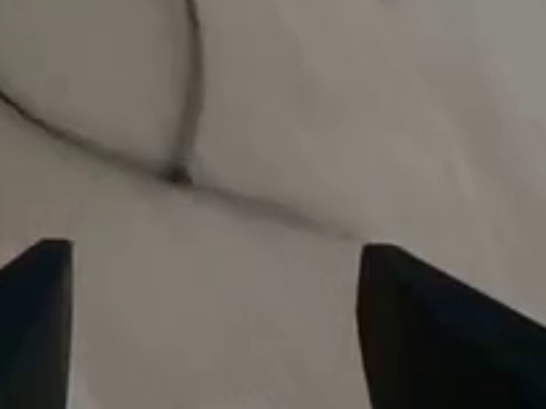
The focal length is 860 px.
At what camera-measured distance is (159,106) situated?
232mm

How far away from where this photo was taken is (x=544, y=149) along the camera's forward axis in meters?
0.275

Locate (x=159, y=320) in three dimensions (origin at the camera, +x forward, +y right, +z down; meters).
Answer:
(0.237, -0.032, 0.032)

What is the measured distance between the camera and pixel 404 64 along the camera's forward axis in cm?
25.7

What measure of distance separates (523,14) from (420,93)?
0.042 m

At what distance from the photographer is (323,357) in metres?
0.255

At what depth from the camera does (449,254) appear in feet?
0.874

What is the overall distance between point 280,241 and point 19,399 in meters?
0.171

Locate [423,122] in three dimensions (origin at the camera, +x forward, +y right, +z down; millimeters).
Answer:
(260, 43, -24)

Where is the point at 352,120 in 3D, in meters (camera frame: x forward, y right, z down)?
(0.252, 0.022, -0.025)

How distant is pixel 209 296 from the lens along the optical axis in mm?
241

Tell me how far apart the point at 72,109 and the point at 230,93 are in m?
0.044

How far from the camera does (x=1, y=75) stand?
21.6 cm

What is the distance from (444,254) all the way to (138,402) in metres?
0.099

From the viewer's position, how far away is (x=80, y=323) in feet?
0.752

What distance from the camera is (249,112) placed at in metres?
0.241
